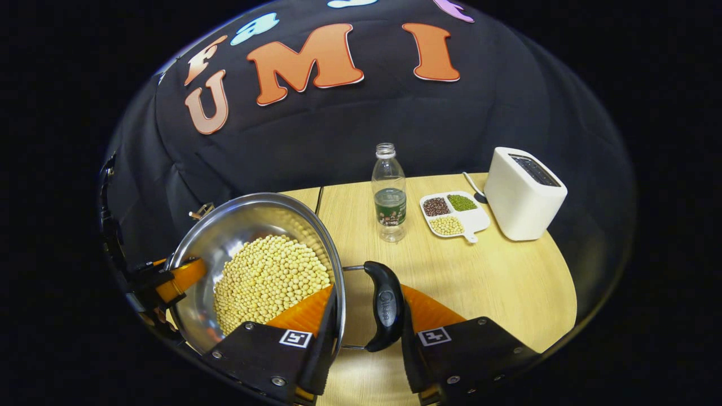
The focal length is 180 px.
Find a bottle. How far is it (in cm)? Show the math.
Location: (387, 178)
Edge pixels: (373, 193), (405, 191)
Apparent span = sqrt((405 - 373)^2 + (193 - 191)^2) = 32 px
Physical span ≈ 5.5 cm
Distance from the camera = focal length * physical span / apparent span = 180 * 5.5 / 32 = 30.9 cm
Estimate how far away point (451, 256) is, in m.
0.319
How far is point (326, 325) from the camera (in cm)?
7.3
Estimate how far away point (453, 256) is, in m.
0.319
